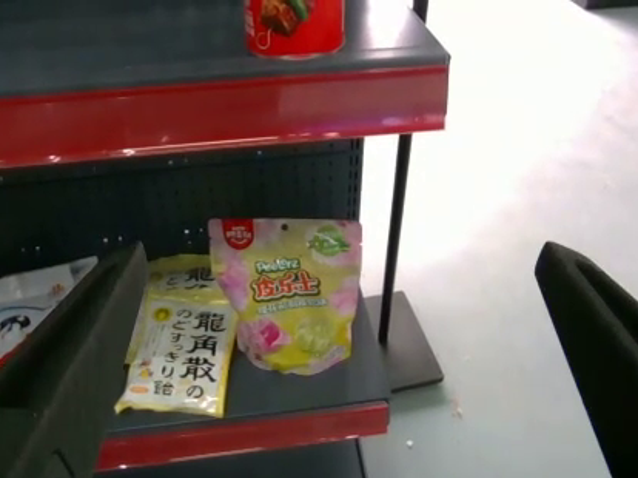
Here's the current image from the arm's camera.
- the pale green packet at (284, 293) width across: 154 mm
- the red can at (295, 23) depth: 303 mm
